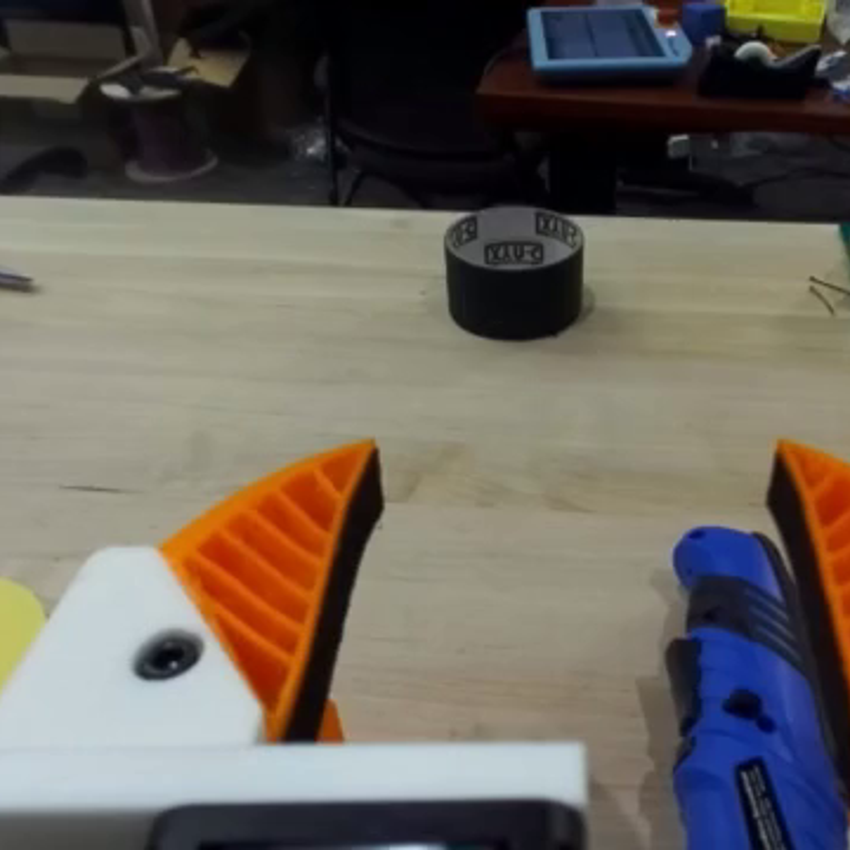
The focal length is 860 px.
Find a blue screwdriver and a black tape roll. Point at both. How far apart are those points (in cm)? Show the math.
Blue screwdriver: pixel (744, 685), depth ≈ 28.3 cm
Black tape roll: pixel (511, 267), depth ≈ 49.6 cm
Difference in the image plane ≈ 19.3 cm
Depth difference = 49.6 − 28.3 = 21.3 cm
Total distance = √(difference in the image plane² + depth difference²) = √(19.3² + 21.3²) = 28.7 cm
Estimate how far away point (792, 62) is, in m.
1.111
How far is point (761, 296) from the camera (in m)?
0.549
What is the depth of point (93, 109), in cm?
265.3
